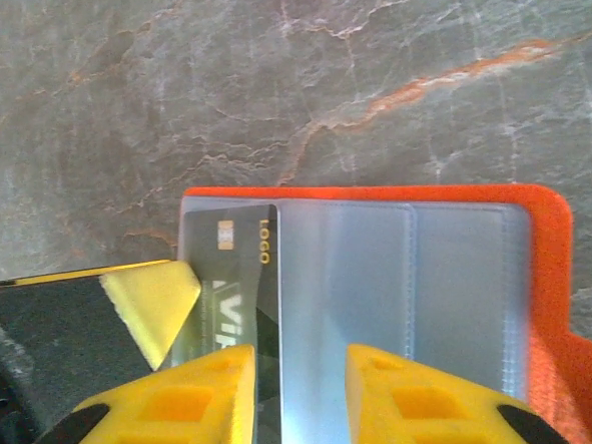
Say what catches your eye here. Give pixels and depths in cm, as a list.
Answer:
- opened card holder (543,281): 9.8 cm
- veined grey stone-look desk (276,79): 14.9 cm

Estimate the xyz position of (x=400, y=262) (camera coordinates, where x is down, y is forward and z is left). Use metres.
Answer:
(0.012, 0.114, -0.030)

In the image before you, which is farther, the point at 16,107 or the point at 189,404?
the point at 16,107

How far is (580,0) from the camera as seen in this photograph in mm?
97

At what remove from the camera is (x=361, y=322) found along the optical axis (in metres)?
0.121

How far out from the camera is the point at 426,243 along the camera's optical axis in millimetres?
110

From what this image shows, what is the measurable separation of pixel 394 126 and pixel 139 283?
0.321ft

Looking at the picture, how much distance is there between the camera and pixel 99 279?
4.79 inches

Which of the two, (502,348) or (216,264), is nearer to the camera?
(502,348)

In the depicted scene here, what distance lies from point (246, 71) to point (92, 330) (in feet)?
0.358

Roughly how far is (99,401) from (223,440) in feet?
0.076

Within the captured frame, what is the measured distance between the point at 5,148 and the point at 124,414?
0.960 feet

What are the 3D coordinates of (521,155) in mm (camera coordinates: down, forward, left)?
(-18, 105, -61)

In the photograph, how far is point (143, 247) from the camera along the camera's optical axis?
0.194 m

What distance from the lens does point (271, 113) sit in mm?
150

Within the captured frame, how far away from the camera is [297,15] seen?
0.472 feet

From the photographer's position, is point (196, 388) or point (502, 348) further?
point (502, 348)

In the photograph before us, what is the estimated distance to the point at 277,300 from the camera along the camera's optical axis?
13.5 cm
